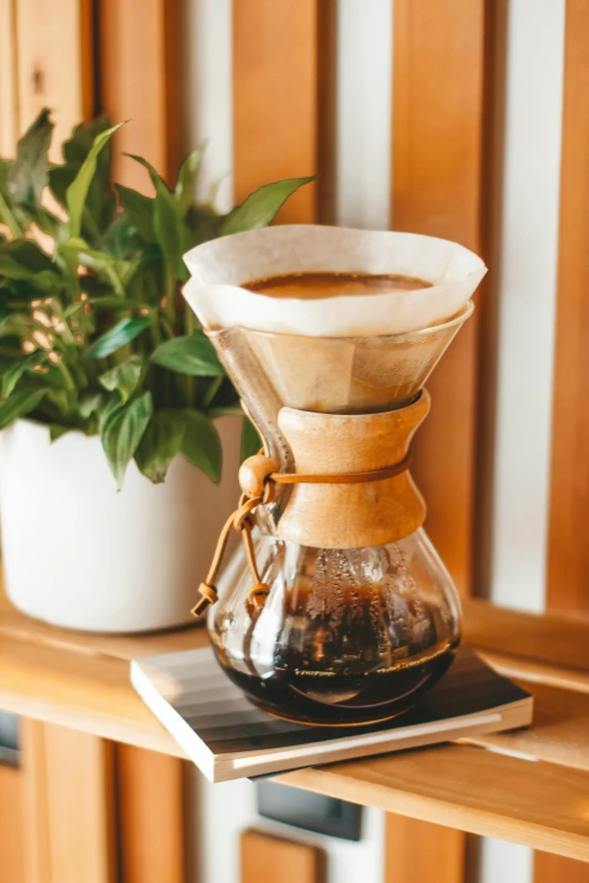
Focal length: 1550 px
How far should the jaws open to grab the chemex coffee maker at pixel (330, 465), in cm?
10.6 cm
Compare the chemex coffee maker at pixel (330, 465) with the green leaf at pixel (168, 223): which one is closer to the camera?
the chemex coffee maker
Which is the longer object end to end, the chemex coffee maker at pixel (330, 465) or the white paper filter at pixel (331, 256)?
the chemex coffee maker
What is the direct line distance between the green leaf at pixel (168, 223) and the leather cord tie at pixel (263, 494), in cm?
20.2 cm
